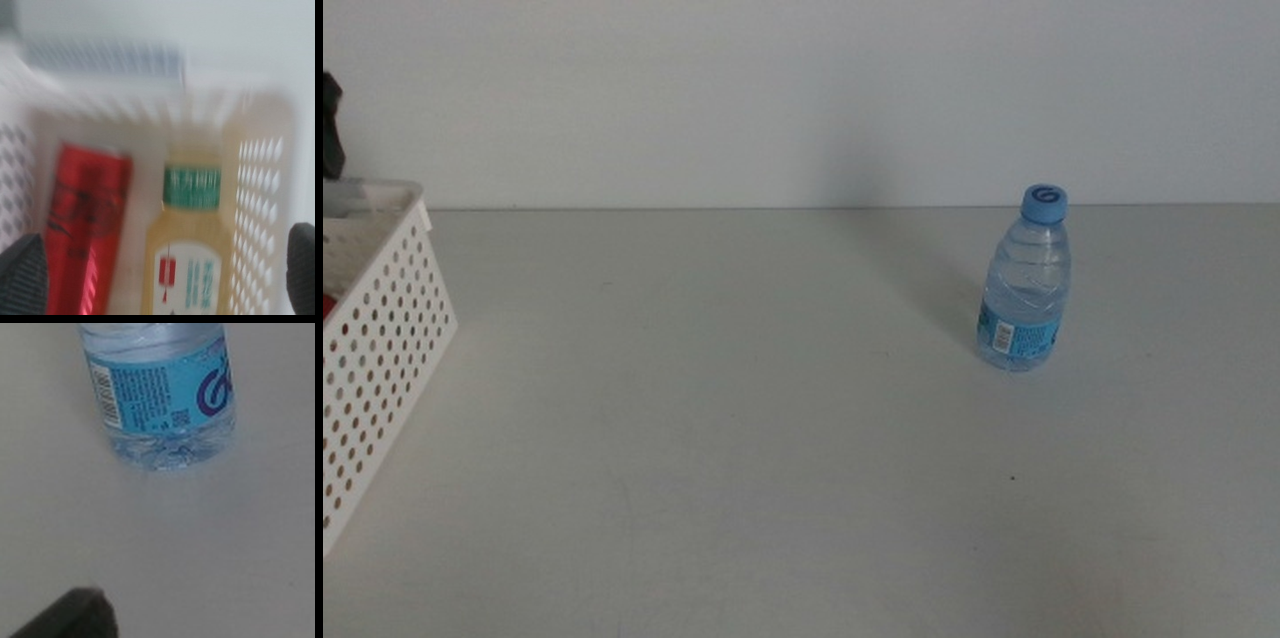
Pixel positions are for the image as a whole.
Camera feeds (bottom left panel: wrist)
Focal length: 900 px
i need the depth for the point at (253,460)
447 mm.
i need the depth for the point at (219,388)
421 mm.
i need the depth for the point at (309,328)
579 mm.
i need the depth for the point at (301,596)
353 mm.
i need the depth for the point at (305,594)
354 mm.
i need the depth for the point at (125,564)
393 mm.
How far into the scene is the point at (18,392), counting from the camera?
554 mm.
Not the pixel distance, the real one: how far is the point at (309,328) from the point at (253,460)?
167 mm.
